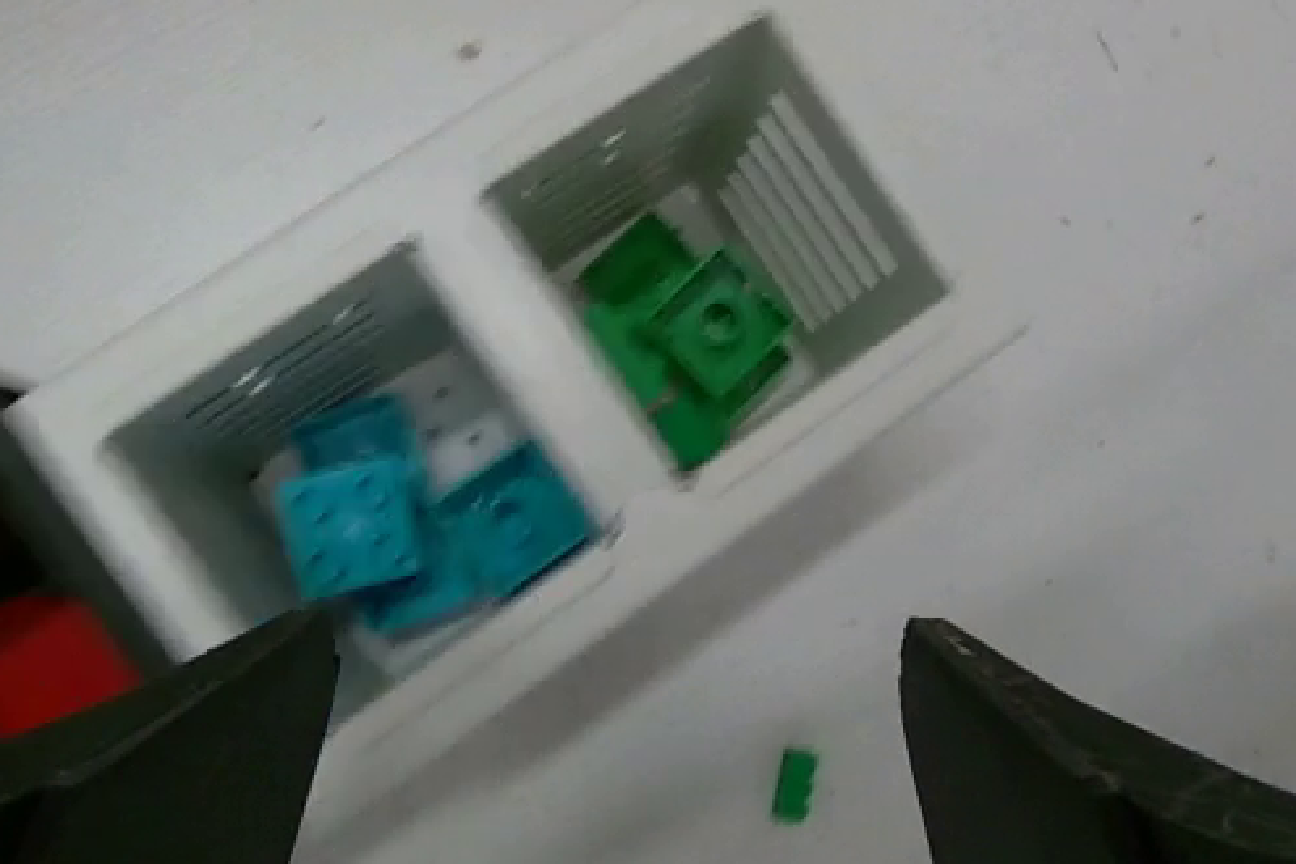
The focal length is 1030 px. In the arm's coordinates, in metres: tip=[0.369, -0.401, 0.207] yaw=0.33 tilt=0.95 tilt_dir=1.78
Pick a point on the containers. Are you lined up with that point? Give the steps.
Containers: pixel (488, 278)
Where the gripper would land, going straight down: (576, 622)
Error right in the picture: about -0.018 m
Error up in the picture: about 0.071 m
Picture right, in the arm's axes = (cos(yaw), sin(yaw)) = (cos(0.33), sin(0.33)) = (0.946, 0.324)
Picture up, in the arm's axes = (-sin(yaw), cos(yaw)) = (-0.324, 0.946)
Move = error right * picture right + error up * picture up = -0.018 * (0.946, 0.324) + 0.071 * (-0.324, 0.946) = (-0.040, 0.061) m
Goal = tip + move = (0.369, -0.401) + (-0.040, 0.061) = (0.329, -0.340) m
Distance to move = sqrt((-0.040)^2 + 0.061^2) = 0.073 m
Lined up (within 0.02 m)? 0.073 >= 0.02, so no
